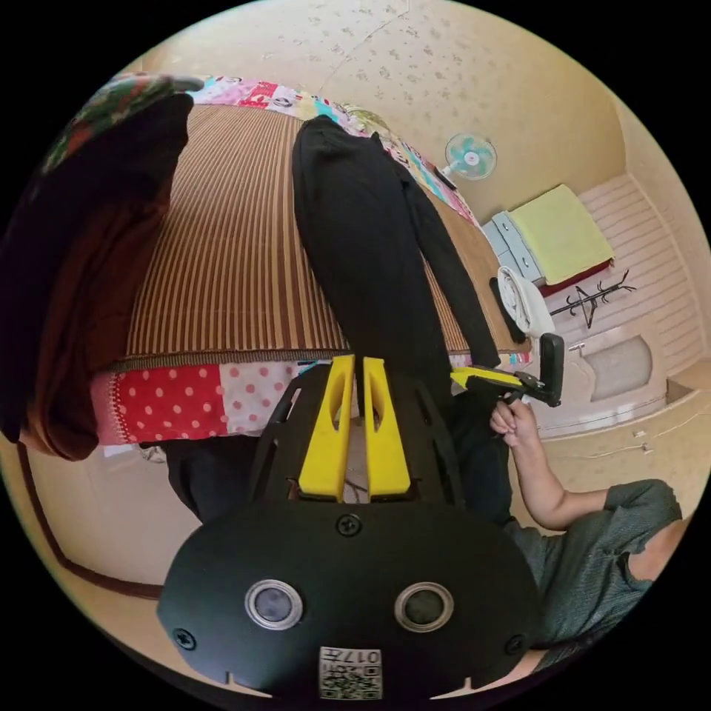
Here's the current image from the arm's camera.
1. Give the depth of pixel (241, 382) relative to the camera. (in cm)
20.0 cm
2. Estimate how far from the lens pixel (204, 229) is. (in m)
0.194 m
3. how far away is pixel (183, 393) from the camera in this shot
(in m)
0.165 m
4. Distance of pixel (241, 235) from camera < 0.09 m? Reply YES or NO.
NO
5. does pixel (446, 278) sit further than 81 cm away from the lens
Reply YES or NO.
NO
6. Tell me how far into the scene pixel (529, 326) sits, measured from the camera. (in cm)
70.7 cm
